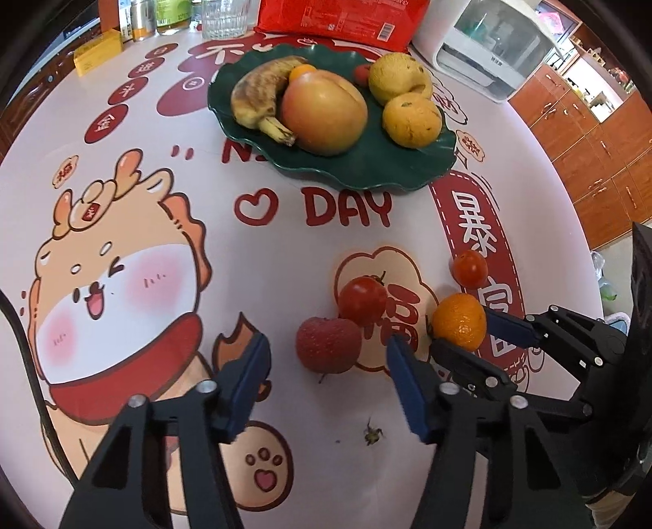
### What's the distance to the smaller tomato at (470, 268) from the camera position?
~15.9cm.

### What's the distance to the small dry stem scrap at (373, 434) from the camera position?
~12.9cm.

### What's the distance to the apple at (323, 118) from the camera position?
~13.3cm.

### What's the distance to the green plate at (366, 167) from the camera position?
~17.8cm.

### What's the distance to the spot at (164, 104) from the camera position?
~16.7cm.

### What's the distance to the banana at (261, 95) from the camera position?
~14.0cm.

